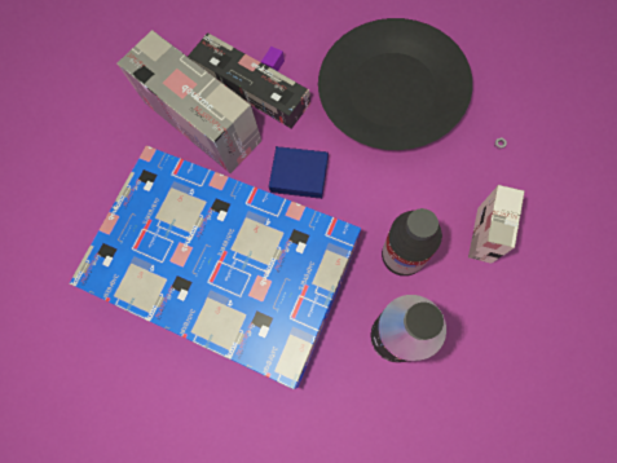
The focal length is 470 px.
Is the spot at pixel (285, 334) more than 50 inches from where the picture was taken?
no
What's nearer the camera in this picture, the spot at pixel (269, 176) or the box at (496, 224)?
box at (496, 224)
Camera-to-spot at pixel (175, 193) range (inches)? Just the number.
22.7
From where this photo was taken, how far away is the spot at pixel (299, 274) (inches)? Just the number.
21.2
